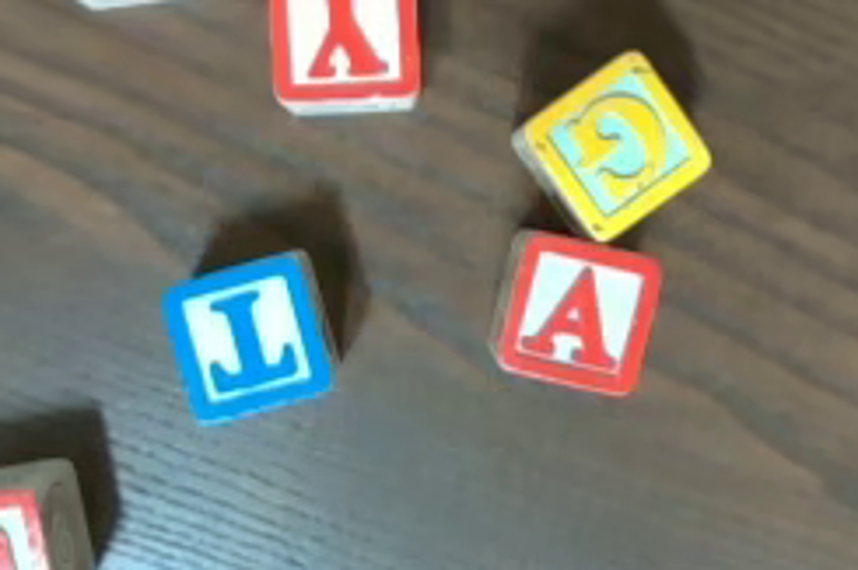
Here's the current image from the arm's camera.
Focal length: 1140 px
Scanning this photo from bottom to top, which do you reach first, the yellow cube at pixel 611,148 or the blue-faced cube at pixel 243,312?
the blue-faced cube
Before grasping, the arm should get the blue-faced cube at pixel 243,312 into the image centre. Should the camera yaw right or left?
left
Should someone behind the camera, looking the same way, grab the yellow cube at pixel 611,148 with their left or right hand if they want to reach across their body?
left
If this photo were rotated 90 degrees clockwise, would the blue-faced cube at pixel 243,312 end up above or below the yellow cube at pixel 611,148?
above
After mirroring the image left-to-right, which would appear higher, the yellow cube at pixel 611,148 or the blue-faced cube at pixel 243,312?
the yellow cube
